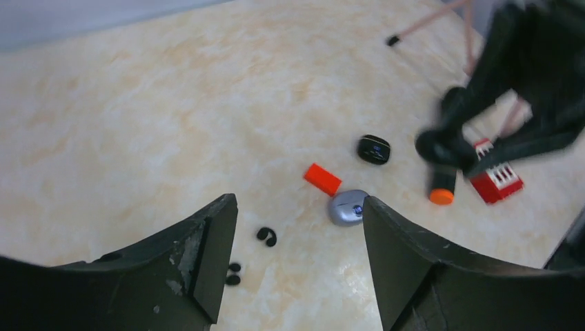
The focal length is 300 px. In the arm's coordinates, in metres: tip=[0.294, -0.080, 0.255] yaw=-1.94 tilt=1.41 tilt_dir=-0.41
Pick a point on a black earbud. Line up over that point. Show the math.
Black earbud: at (265, 231)
Going straight down, the gripper lands at: (257, 284)
Offset right in the picture ≈ 0.004 m
Offset up in the picture ≈ 0.064 m
Picture right, in the arm's axes = (cos(yaw), sin(yaw)) = (cos(-1.94), sin(-1.94)) = (-0.361, -0.933)
Picture up, in the arm's axes = (-sin(yaw), cos(yaw)) = (0.933, -0.361)
Move = offset right × picture right + offset up × picture up = 0.004 × (-0.361, -0.933) + 0.064 × (0.933, -0.361) = (0.058, -0.027) m
Goal = tip + move = (0.294, -0.080) + (0.058, -0.027) = (0.352, -0.107) m
Length of the move = √(0.058² + (-0.027)²) = 0.064 m
Lined up to begin with (within 0.02 m)? 0.064 ≥ 0.02, so no
